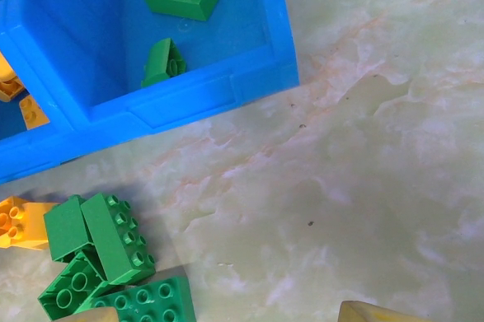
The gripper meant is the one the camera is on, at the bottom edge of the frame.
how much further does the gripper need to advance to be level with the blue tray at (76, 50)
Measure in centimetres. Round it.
17

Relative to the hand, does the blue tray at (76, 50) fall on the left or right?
left

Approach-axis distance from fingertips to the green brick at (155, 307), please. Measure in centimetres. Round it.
9

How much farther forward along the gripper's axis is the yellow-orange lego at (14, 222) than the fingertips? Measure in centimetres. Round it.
15

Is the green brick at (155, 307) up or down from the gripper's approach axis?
down

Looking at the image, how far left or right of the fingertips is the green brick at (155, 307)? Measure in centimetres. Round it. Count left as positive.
5

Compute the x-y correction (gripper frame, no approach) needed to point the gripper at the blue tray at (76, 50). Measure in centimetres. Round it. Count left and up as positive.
(10, 7)

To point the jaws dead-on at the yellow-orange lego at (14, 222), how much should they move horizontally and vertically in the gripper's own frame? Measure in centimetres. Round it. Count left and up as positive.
(16, -5)

